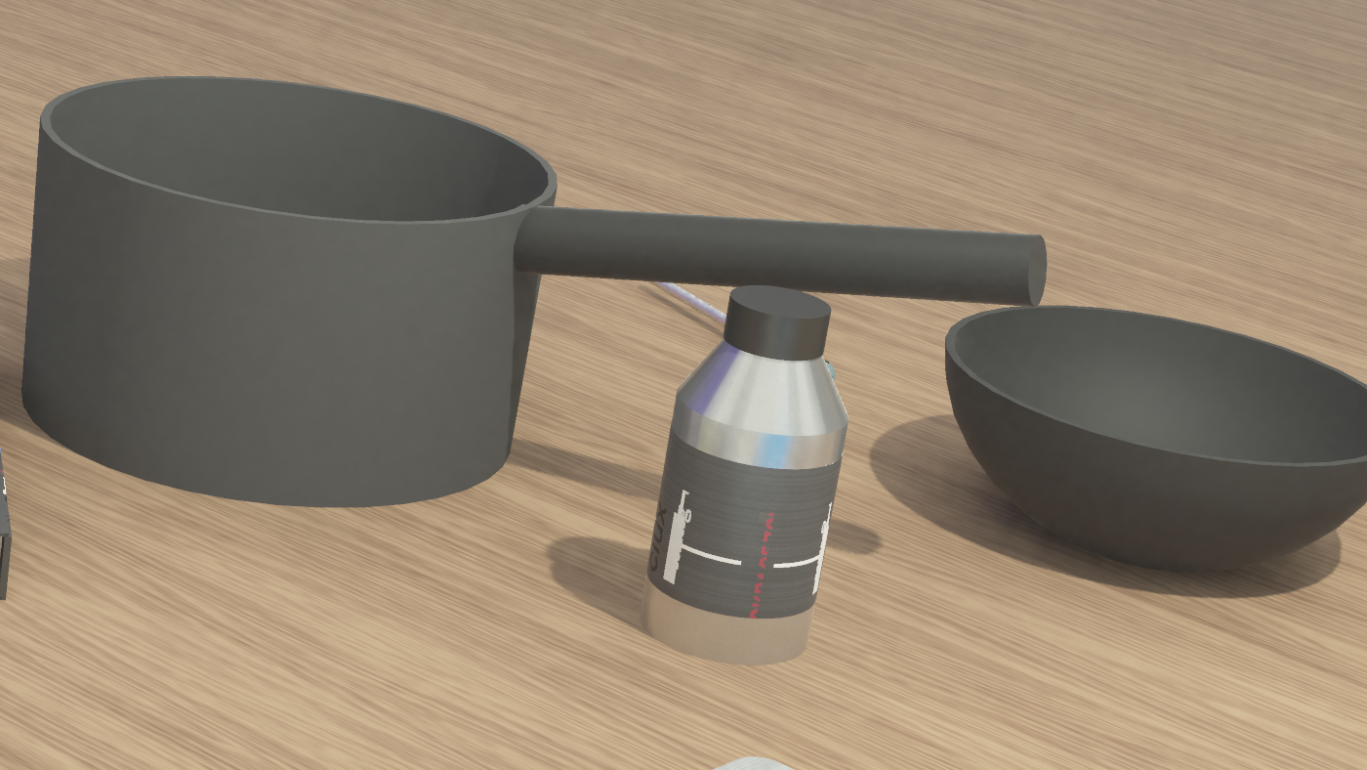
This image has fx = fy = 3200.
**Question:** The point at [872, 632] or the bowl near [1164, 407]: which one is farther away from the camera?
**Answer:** The bowl near [1164, 407].

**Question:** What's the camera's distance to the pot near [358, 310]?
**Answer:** 98.9cm.

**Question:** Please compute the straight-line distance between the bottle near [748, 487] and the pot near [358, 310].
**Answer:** 14.5cm.

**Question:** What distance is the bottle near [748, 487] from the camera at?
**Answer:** 92.5cm.

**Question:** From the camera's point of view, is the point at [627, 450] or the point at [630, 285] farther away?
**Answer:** The point at [630, 285].

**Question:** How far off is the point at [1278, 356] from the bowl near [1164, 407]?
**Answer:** 4.5cm.

